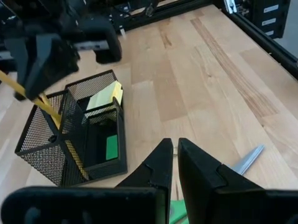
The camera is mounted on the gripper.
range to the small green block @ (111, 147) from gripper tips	22 centimeters
